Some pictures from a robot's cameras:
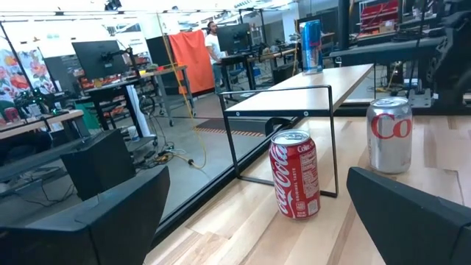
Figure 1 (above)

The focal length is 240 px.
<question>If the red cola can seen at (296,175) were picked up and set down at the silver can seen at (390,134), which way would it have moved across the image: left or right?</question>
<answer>Right</answer>
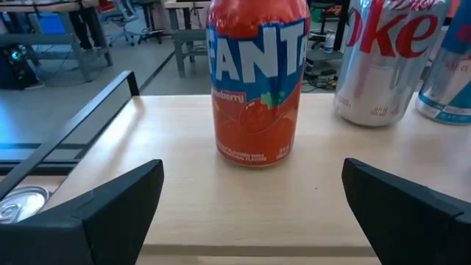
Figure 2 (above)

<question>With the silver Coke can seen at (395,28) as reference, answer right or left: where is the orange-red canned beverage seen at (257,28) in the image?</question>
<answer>Left</answer>
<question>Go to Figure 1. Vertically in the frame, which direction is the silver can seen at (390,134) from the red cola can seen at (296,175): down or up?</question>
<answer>Up</answer>
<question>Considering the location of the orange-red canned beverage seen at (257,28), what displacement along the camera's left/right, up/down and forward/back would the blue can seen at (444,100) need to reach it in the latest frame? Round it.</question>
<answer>Left: 18 cm, up: 3 cm and back: 9 cm</answer>
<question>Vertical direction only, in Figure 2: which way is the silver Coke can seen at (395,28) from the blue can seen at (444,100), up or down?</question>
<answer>Up</answer>
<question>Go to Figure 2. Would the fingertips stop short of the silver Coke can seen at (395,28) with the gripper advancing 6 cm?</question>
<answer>Yep</answer>
